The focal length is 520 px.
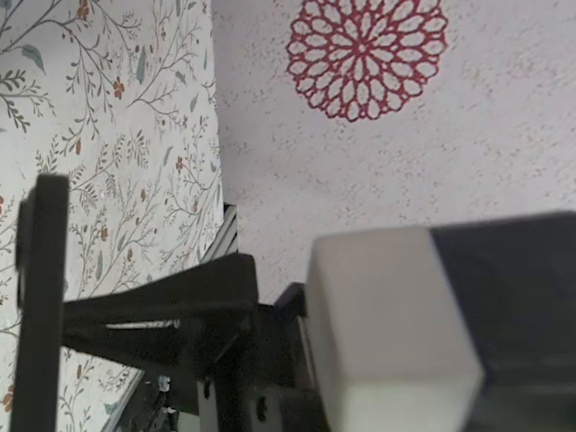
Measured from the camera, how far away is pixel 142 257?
49.4 cm

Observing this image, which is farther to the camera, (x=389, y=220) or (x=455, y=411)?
(x=389, y=220)

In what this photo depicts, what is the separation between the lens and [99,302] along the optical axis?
0.170 meters

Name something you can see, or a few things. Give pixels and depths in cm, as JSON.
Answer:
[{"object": "phone stand", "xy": [39, 344], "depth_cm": 7.7}]

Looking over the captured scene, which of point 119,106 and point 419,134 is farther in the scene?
point 419,134

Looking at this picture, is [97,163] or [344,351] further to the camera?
[97,163]

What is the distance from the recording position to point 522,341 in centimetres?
10.0

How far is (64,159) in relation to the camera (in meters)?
0.349

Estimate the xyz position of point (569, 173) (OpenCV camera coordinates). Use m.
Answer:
(0.295, -0.042, 0.759)

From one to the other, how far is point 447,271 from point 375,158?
68.1 centimetres

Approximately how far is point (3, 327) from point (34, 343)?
0.256 m

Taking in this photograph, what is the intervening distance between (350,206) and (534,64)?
0.242m

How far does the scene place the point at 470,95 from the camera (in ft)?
2.402

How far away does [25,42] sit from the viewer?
29.8 cm

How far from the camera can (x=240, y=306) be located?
17.9cm

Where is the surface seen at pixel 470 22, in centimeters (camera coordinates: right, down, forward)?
(18.1, -19.8, 69.7)

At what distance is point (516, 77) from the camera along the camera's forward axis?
71.9 cm

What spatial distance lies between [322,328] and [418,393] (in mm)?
18
